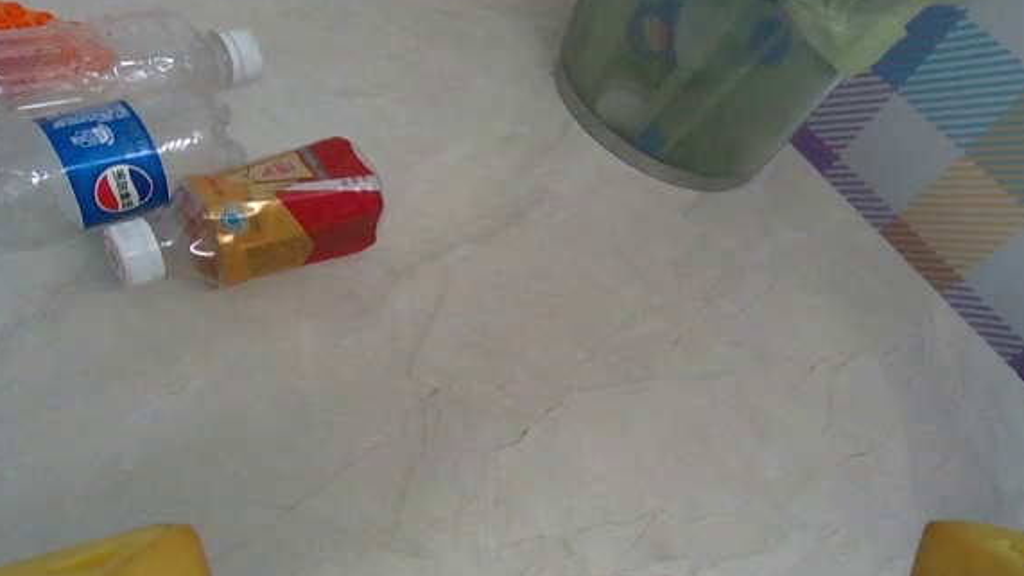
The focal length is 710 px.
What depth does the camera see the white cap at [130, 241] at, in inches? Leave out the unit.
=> 12.7
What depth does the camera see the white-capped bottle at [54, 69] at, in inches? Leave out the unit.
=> 14.2
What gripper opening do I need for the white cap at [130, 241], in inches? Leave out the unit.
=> 0.9
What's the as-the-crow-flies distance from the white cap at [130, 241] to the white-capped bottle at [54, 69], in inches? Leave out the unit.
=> 4.6
